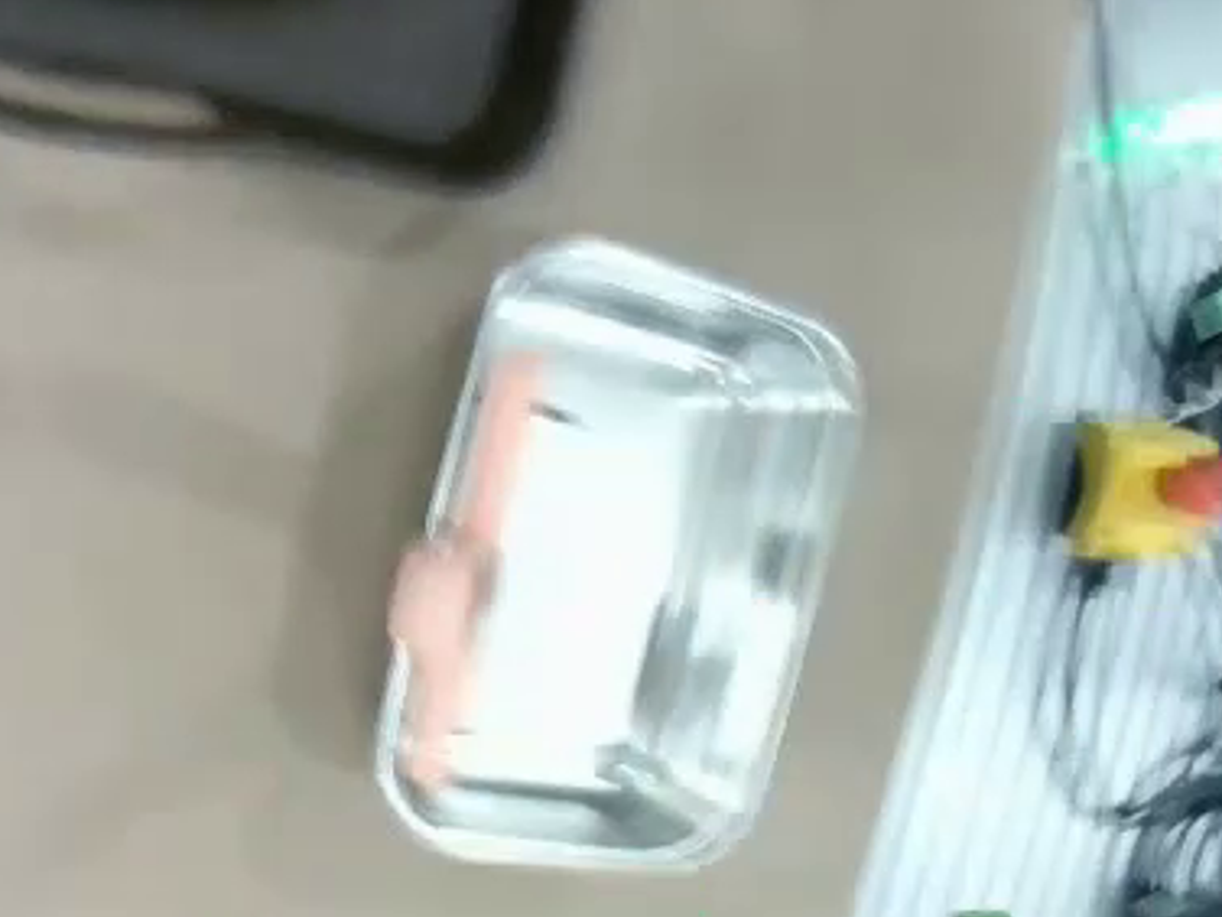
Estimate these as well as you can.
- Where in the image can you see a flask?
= Not visible.
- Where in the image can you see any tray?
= x=206, y=105
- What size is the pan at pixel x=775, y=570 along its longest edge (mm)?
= 190
